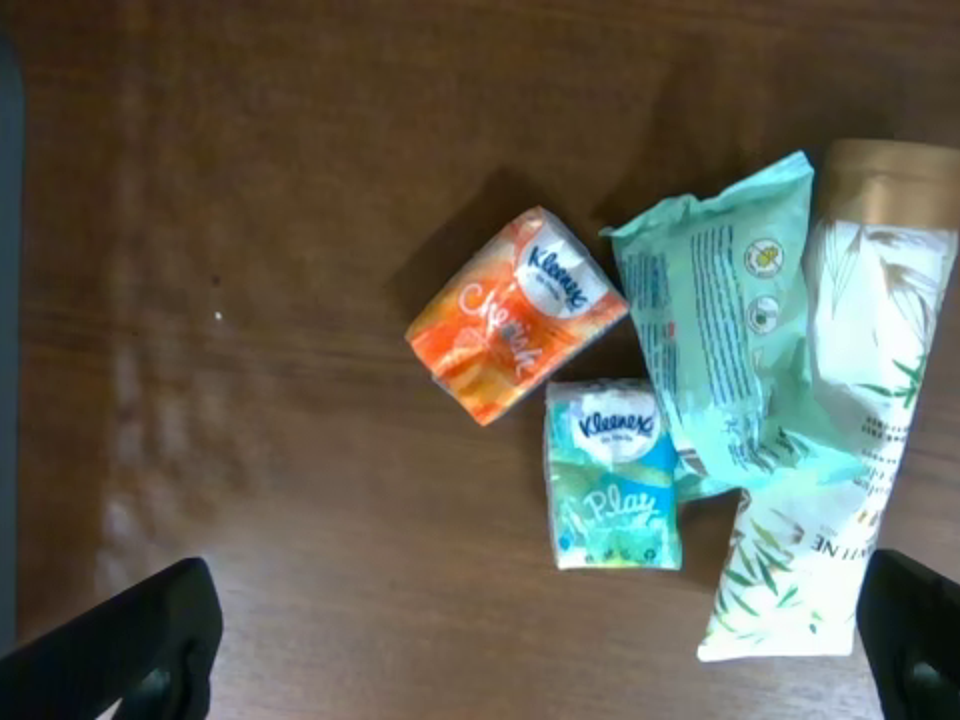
Is the orange packet too wide to fit between gripper fingers opened all the way to 20 mm? Write 1 for yes and 0 for no.
Answer:
1
Quick one: in the image, is the green wipes pouch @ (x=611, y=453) down or up from the orange packet?
Answer:
Down.
Considering only width, is the green wipes pouch too wide to pass between fingers opened to 73 mm? Write 1 for yes and 0 for no.
Answer:
0
